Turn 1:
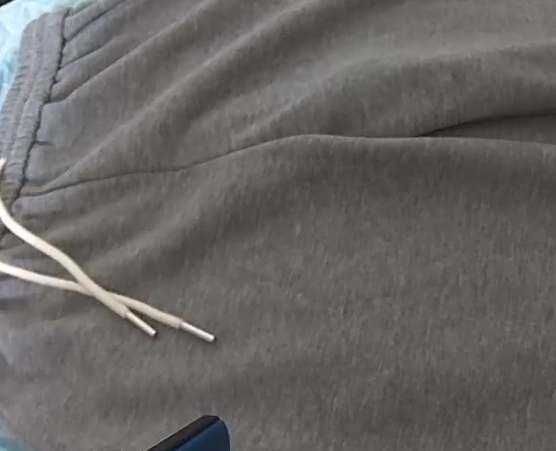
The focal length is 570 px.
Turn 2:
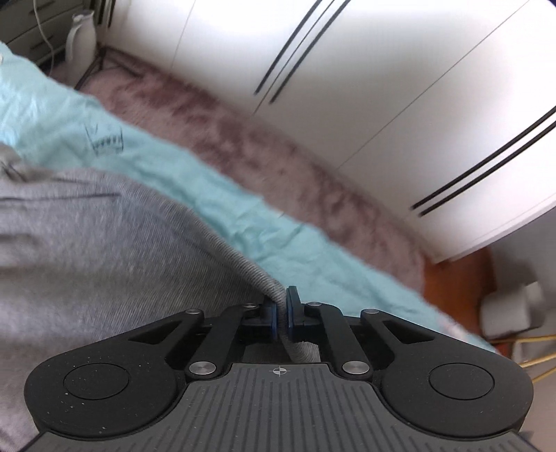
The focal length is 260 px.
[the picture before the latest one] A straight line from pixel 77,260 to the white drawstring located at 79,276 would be 16 mm long.
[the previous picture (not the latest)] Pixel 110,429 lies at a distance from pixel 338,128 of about 201 mm.
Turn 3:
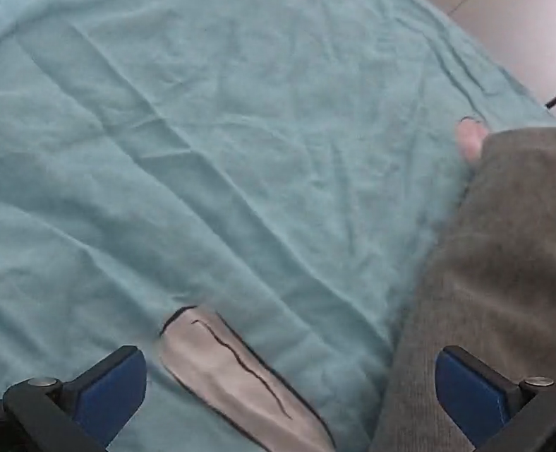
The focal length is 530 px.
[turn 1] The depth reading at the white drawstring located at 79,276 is 314 mm.
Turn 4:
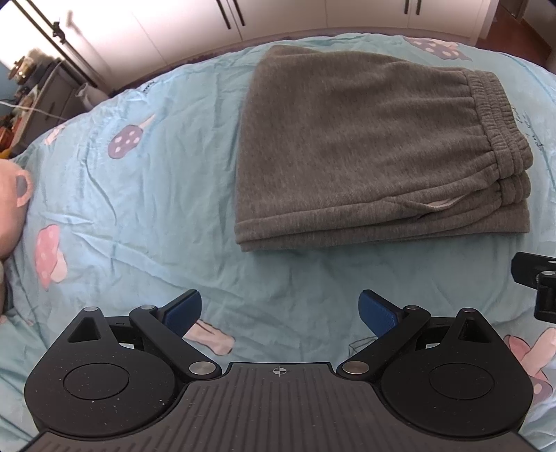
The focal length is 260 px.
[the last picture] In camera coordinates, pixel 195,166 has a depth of 330 mm.
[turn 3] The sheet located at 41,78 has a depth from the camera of 203 mm.
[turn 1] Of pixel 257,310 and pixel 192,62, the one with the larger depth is pixel 192,62.
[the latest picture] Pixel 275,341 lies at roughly 257 mm from the camera.
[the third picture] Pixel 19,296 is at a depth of 156 mm.
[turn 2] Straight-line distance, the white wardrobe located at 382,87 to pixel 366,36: 188 mm.
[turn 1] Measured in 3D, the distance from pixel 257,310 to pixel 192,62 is 159 mm.
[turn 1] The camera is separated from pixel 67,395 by 297 mm.
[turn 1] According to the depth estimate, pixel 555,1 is 308 mm from the camera.
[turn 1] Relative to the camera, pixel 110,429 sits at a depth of 285 mm.
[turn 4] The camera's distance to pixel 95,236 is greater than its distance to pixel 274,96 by 76 mm.
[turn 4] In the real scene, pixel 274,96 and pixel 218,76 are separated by 181 mm, point to point.
